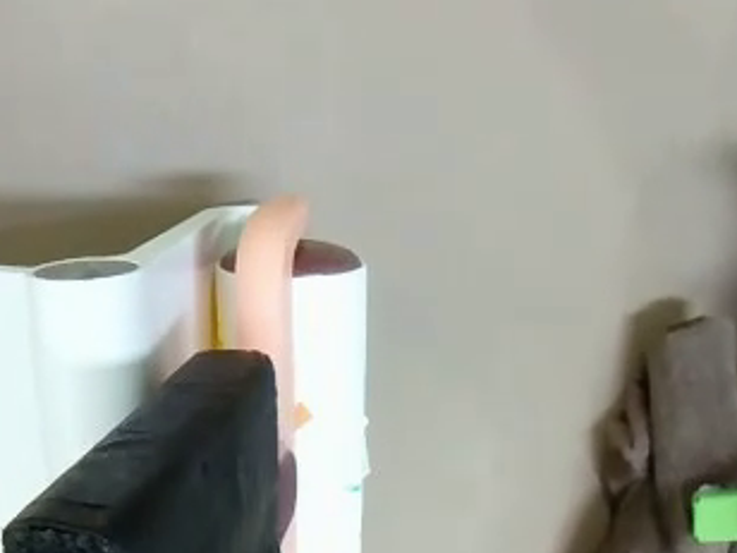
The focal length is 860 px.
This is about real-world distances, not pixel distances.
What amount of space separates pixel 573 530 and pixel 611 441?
0.046 m

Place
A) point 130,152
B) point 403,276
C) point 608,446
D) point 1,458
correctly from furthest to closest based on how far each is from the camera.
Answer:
point 608,446 > point 403,276 > point 130,152 > point 1,458

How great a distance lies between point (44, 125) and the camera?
24.2 cm

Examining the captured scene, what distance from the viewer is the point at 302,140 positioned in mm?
289

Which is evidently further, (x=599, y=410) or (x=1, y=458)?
(x=599, y=410)

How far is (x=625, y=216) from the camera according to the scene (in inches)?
14.87

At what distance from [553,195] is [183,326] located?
0.668 feet

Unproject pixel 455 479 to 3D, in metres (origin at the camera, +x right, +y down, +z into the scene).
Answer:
(0.037, 0.083, 0.351)

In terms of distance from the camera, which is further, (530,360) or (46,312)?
(530,360)

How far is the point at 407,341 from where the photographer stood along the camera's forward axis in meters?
0.325

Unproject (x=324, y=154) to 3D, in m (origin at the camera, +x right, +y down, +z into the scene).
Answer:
(-0.015, -0.042, 0.294)

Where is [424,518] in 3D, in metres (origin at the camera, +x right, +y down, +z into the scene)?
(0.024, 0.099, 0.346)

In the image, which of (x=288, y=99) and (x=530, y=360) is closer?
(x=288, y=99)

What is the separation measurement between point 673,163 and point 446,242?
0.137m

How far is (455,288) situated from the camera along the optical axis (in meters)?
0.333

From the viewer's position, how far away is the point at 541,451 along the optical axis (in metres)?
0.374

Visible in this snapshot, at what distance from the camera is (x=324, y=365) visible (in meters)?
0.229

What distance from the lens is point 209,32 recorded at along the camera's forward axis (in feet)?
0.868

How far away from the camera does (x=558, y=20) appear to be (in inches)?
13.37

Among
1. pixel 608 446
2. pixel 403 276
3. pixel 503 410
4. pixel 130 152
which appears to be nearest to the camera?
pixel 130 152

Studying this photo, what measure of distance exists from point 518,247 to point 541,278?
20mm

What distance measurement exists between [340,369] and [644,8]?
23.7cm

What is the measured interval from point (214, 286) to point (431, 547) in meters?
0.192
